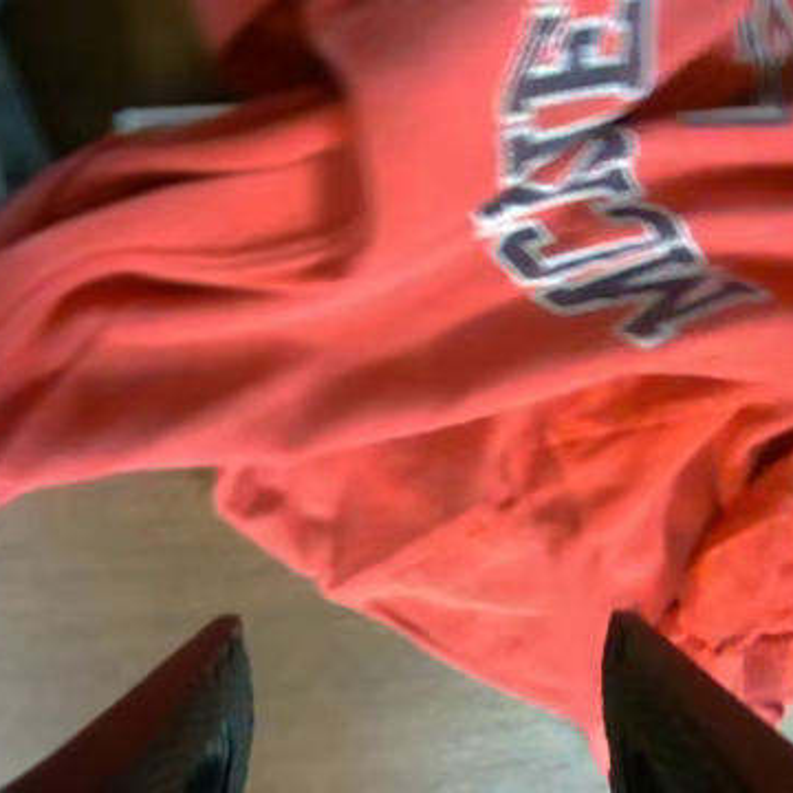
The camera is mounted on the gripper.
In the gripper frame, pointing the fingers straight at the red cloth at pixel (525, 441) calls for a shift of 28 mm right and 31 mm down.
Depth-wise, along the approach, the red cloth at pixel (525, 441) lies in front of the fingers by 111 mm.
